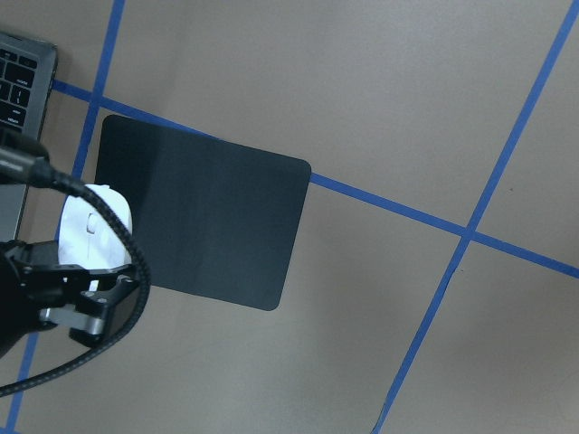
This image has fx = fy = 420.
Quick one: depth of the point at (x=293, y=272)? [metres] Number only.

0.440

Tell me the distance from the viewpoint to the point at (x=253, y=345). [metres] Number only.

0.457

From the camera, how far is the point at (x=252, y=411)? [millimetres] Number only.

473

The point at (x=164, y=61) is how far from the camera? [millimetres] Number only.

396

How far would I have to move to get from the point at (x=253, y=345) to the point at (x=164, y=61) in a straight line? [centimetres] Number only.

30.7

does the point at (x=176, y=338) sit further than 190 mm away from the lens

Yes.

